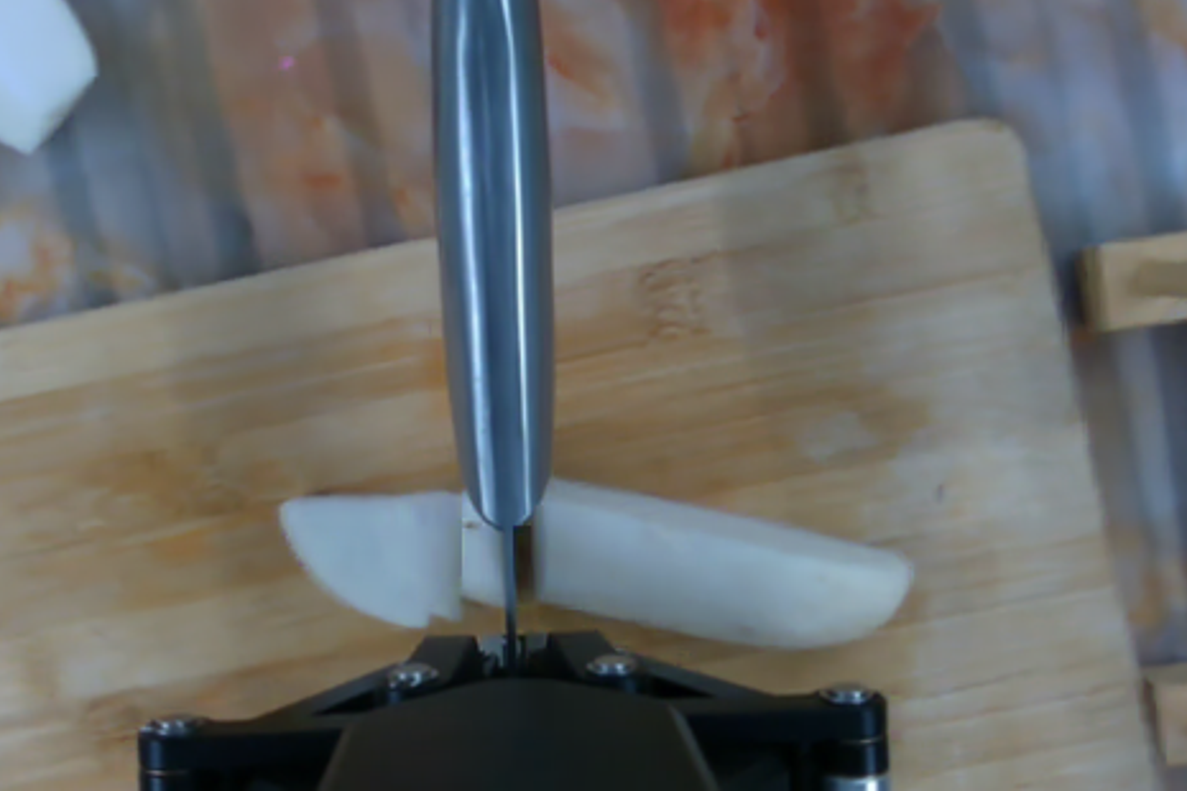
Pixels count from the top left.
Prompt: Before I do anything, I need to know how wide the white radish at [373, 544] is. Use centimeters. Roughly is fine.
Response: 4

